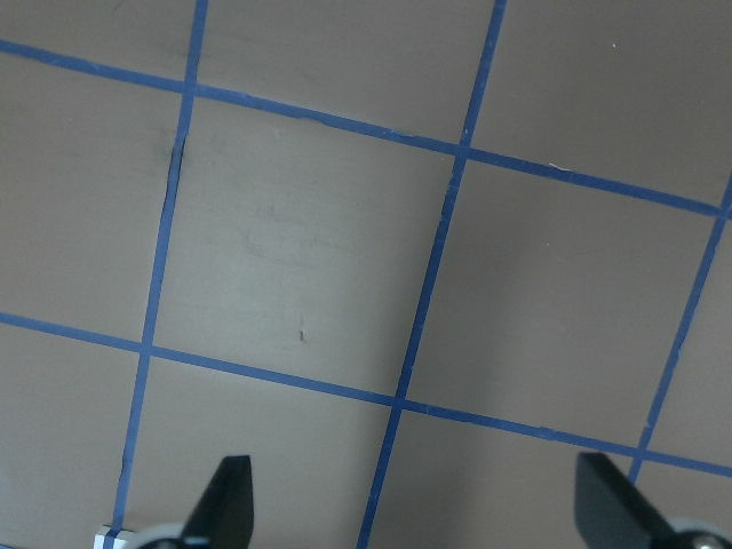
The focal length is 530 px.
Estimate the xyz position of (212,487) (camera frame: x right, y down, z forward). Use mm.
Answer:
(-38, 51, 126)

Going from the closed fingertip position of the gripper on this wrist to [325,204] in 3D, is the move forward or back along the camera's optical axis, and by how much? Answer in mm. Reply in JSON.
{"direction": "forward", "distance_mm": 307}

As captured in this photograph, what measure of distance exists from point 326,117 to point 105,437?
1.202 feet

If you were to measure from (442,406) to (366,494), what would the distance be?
0.116 m

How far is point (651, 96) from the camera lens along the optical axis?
0.452 metres

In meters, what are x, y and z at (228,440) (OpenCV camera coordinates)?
(-0.137, 0.160, 0.507)

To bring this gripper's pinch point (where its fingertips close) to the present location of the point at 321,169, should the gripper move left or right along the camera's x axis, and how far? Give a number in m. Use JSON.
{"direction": "left", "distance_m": 0.055}

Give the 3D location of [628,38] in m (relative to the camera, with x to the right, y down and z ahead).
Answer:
(0.217, -0.198, 0.444)

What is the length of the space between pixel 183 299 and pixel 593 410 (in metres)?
0.397

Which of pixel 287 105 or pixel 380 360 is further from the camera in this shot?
pixel 380 360

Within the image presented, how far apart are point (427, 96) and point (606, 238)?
8.01 inches

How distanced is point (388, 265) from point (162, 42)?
0.883 feet

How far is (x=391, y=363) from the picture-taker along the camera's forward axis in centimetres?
49.3

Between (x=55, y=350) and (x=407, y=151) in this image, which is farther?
(x=55, y=350)

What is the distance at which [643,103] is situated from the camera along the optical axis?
1.487 ft

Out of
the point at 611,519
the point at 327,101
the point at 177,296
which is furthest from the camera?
the point at 177,296

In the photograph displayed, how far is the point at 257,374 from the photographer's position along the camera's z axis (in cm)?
49.5

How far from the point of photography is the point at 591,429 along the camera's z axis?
0.505 m

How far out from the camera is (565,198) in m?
0.467

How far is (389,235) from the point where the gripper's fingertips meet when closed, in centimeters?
32.6

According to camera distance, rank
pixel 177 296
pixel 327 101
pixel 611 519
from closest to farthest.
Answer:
pixel 611 519, pixel 327 101, pixel 177 296

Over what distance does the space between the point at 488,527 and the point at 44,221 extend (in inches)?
20.02

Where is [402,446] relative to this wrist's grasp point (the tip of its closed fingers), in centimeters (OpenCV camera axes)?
(1.8, 10.8, 34.8)

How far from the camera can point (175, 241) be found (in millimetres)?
473

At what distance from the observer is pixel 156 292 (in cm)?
48.1

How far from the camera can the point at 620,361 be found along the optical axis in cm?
49.4

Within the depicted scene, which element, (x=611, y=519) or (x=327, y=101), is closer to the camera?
(x=611, y=519)
